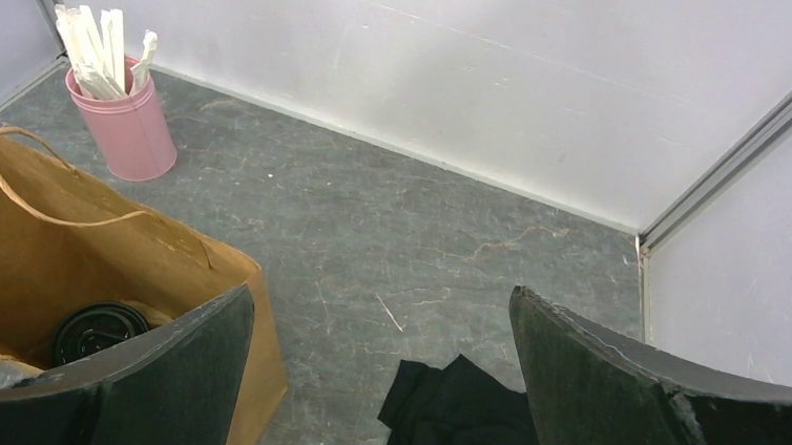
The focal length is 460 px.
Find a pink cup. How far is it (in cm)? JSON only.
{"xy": [126, 122], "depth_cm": 62.6}
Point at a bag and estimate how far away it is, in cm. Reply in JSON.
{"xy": [55, 247], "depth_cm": 43.4}
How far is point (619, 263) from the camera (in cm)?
76.1
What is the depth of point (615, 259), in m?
0.77
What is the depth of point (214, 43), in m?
0.82
